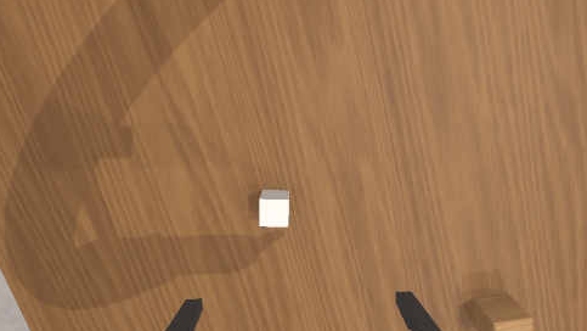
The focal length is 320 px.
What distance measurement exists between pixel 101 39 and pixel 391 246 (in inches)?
12.49

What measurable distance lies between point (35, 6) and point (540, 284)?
20.44 inches

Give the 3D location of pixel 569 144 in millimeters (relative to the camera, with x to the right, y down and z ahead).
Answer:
(245, -20, 278)

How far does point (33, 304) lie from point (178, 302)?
14.5 centimetres

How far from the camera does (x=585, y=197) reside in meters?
0.290

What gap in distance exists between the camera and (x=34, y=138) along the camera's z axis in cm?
28.4

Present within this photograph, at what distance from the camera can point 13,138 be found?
0.284 metres

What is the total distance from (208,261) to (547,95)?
1.117 feet

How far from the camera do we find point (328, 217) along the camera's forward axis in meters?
0.298

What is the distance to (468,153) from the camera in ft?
0.922

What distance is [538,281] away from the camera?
311 mm

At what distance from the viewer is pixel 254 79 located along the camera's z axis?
26.8 centimetres

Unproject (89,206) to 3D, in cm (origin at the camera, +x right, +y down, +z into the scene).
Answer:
(-19.1, 3.7, 29.9)

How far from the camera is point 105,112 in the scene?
0.277 m
